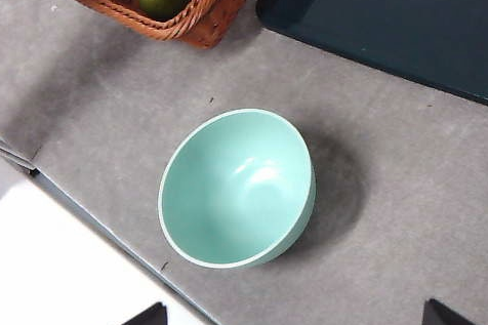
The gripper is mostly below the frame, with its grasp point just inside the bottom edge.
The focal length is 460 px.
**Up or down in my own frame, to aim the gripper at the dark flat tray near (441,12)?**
up

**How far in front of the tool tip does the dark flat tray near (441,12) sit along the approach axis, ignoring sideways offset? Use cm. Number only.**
29.3

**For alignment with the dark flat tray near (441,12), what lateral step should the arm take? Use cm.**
11.5 right

